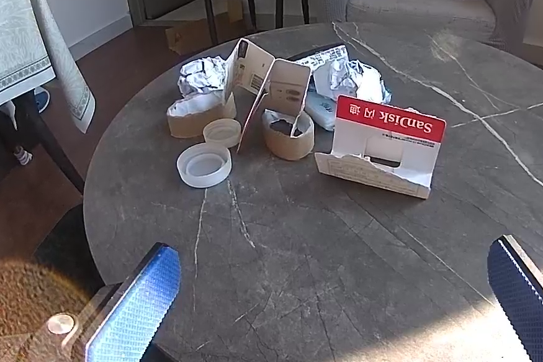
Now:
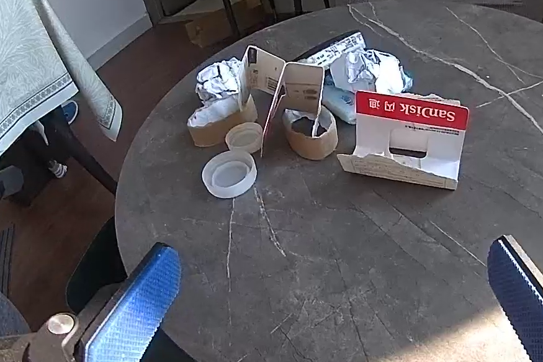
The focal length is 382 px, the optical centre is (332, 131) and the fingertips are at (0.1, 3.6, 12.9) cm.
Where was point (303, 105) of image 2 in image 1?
[283, 107]
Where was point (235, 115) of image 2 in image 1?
[216, 109]
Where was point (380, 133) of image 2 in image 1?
[357, 140]
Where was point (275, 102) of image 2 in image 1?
[257, 100]
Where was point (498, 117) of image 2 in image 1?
[471, 137]
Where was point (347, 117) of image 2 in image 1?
[326, 123]
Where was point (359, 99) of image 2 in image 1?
[341, 103]
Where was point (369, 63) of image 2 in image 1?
[352, 72]
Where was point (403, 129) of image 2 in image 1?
[380, 137]
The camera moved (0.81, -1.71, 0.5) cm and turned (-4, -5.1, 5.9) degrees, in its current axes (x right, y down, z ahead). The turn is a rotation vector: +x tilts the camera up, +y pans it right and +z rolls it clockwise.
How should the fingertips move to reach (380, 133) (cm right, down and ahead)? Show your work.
Match in image 1: (357, 140)
Lens distortion: small
Corrected for the turn = (357, 140) rotated by (4, 5.1, -5.9) degrees = (391, 109)
Parallax in y = 109 - 133 = -24 px
Pixels from centre = 109 - 131 = -22 px
Depth = (focal length * move down - pixels from centre * move ahead) / parallax = (382 * (-1.71) - (-22) * 0.5) / (-24) = (-653.22 - (-11)) / (-24) = -642.22 / (-24) = 26.8 cm
Right of the camera = (x - centre x) * depth / focal length = (380 - 332) * 26.8 / 382 = 3.4 cm
Down from the camera = (y - centre y) * depth / focal length = (133 - 131) * 26.8 / 382 = 0.1 cm
Offset = (right, down, depth) - fingertips = (3.4, 0.1, 26.8) - (0.1, 3.6, 12.9) = (3.3, -3.5, 13.9) cm
Between the fingers? no
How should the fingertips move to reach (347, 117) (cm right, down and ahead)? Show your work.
Match in image 1: (326, 123)
Lens distortion: small
Corrected for the turn = (326, 123) rotated by (4, 5.1, -5.9) degrees = (358, 95)
Parallax in y = 95 - 117 = -22 px
Pixels from centre = 95 - 131 = -36 px
Depth = (focal length * move down - pixels from centre * move ahead) / parallax = (382 * (-1.71) - (-36) * 0.5) / (-22) = (-653.22 - (-18)) / (-22) = -635.22 / (-22) = 28.9 cm
Right of the camera = (x - centre x) * depth / focal length = (347 - 332) * 28.9 / 382 = 1.1 cm
Down from the camera = (y - centre y) * depth / focal length = (117 - 131) * 28.9 / 382 = -1.1 cm
Offset = (right, down, depth) - fingertips = (1.1, -1.1, 28.9) - (0.1, 3.6, 12.9) = (1.0, -4.7, 16.0) cm
Between the fingers? no
